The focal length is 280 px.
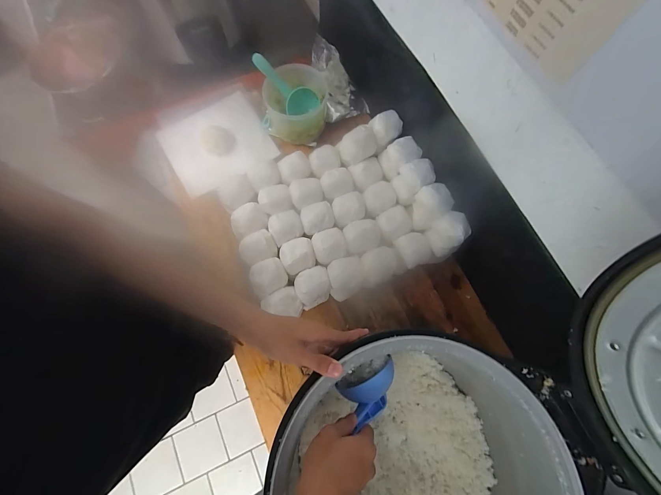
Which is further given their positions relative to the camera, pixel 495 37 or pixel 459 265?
pixel 459 265

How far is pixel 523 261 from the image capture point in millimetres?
618

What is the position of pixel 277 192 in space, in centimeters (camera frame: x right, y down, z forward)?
(-12.7, -13.1, 68.2)

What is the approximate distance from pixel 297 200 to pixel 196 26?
1.646 ft

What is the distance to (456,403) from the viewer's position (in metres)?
0.499

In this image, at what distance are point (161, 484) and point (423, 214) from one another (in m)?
1.403

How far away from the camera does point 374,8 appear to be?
61.6 cm

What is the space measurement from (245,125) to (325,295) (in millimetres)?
545

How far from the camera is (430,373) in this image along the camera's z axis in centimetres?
51.3

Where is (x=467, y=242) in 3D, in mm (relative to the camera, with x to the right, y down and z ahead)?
(329, -12, 679)

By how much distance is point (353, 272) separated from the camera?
652mm

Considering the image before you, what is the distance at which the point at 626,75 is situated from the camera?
0.316 metres

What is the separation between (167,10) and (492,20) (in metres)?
0.686

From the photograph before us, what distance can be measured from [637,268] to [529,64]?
287 mm

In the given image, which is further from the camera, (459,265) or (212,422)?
(212,422)

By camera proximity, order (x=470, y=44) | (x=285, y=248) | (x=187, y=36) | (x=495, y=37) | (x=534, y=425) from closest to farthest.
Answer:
1. (x=534, y=425)
2. (x=495, y=37)
3. (x=470, y=44)
4. (x=285, y=248)
5. (x=187, y=36)

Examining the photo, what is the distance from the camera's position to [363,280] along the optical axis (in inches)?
25.43

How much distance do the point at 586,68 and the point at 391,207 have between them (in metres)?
0.405

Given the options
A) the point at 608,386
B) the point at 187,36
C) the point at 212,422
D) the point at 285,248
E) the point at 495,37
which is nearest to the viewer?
the point at 608,386

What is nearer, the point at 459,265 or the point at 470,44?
the point at 470,44

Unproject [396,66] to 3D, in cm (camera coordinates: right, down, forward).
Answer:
(14.8, -40.2, 63.1)

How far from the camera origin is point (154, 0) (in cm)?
63.0

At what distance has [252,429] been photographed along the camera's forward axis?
3.852 ft
